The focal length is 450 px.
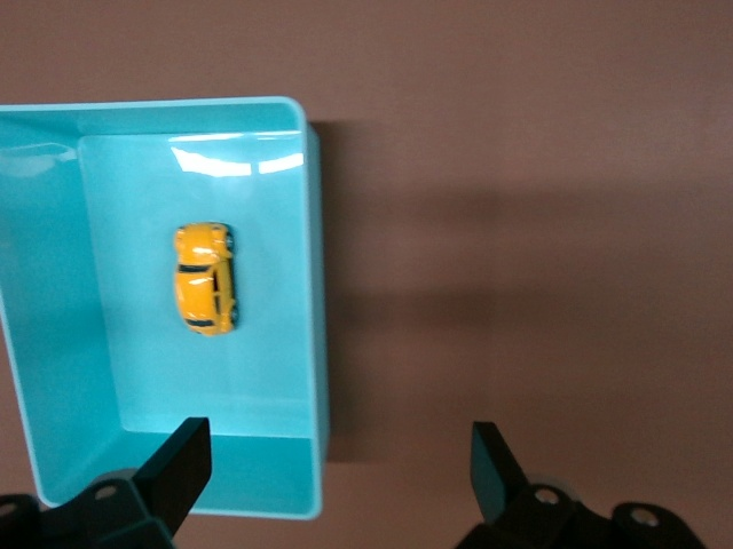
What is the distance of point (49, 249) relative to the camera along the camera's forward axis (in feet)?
1.240

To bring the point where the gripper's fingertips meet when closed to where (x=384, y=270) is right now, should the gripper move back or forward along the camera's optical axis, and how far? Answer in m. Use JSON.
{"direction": "forward", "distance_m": 0.244}

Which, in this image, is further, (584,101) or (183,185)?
(183,185)

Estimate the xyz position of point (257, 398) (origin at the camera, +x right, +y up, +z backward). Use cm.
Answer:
(-11.4, -12.0, -44.7)

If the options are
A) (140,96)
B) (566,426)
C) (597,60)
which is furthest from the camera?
(566,426)

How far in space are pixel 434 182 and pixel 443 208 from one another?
0.024m

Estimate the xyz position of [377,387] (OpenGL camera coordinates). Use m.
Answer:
(0.007, -0.105, -0.434)

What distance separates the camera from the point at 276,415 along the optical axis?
0.449 m

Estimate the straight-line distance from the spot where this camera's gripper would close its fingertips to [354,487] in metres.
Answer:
0.336

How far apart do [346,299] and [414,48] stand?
22.4 cm

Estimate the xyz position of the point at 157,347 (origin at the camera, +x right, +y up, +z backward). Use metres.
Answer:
(-0.213, -0.068, -0.443)

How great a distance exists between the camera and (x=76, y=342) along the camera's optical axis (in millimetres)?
406

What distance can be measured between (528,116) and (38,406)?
1.567 ft

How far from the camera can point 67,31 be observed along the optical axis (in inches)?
15.04

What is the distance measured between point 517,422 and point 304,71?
37.9cm

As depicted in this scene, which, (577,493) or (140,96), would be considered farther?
(577,493)

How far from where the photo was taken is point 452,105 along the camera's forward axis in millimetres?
373

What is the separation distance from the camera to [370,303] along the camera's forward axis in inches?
16.39

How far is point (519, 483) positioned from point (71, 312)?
422 mm

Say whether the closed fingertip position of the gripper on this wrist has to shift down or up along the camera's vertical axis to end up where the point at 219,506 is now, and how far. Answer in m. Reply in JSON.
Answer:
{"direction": "down", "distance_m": 0.127}

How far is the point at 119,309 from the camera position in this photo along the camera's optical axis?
0.436 m

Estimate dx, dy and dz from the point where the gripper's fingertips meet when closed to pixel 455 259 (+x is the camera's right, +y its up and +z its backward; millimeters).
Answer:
(87, 81, -237)

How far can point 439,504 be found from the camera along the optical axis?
459 mm

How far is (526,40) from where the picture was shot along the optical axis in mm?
358

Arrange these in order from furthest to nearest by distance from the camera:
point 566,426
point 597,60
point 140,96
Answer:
point 566,426 > point 140,96 > point 597,60

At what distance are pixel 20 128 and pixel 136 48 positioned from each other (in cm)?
11.5

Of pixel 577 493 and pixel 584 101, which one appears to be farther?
pixel 577 493
